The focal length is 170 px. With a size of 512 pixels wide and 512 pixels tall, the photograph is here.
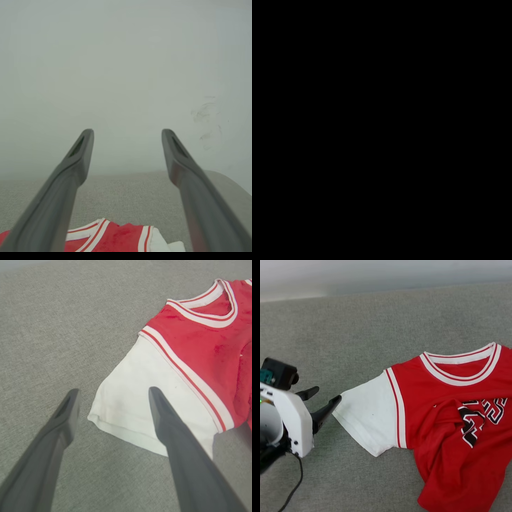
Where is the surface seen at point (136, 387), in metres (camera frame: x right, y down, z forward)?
(0.012, 0.001, 0.195)

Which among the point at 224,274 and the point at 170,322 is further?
the point at 224,274

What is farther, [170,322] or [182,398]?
[170,322]

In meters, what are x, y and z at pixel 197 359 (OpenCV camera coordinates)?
(0.093, -0.035, 0.224)

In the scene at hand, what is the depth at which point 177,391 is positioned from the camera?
0.203 m

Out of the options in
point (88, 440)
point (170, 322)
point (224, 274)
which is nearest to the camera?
point (88, 440)

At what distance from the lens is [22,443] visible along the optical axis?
15.1cm

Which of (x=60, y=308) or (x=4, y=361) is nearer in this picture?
(x=4, y=361)

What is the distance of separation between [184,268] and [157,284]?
94mm

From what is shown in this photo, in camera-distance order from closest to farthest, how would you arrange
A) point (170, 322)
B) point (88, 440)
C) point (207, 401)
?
1. point (88, 440)
2. point (207, 401)
3. point (170, 322)

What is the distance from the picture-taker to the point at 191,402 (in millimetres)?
200

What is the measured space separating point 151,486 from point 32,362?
17.5 centimetres

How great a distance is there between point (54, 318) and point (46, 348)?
47 millimetres

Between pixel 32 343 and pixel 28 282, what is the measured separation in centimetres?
11.6

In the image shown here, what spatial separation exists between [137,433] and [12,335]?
0.585 feet

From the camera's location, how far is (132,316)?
0.778ft

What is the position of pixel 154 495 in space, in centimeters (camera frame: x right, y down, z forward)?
(2.7, 10.4, 16.4)

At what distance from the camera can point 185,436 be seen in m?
0.072

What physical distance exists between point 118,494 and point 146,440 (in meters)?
0.055

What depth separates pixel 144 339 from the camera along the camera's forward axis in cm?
21.9

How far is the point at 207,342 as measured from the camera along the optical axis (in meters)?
0.242

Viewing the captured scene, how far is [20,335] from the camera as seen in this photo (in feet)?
0.629

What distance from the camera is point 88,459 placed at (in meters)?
0.160
